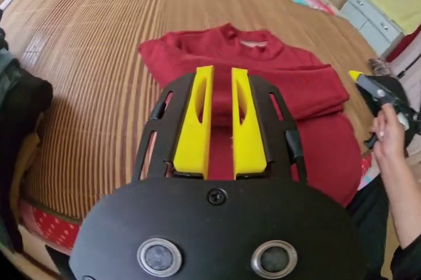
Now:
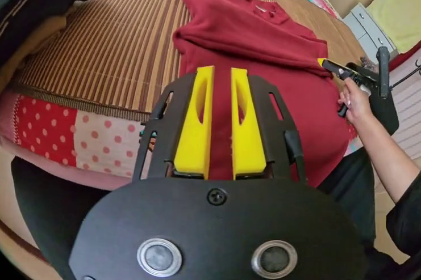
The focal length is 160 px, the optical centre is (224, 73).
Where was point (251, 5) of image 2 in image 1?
[236, 45]
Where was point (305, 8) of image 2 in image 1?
[300, 18]
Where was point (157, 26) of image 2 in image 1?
[122, 126]
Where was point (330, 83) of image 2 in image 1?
[342, 115]
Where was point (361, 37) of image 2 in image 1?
[362, 25]
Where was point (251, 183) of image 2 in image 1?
on the gripper
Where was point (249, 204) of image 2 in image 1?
on the gripper
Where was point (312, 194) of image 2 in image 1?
on the gripper
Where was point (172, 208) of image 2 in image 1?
on the gripper
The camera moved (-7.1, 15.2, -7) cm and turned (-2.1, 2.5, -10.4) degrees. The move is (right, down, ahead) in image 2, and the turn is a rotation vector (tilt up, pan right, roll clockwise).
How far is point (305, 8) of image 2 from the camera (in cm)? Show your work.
Match in image 1: (300, 18)
Lens distortion: too large to triangulate
Depth ≈ 92.0 cm
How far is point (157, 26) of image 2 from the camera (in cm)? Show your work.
Match in image 1: (122, 126)
Lens distortion: too large to triangulate
Depth ≈ 31.5 cm
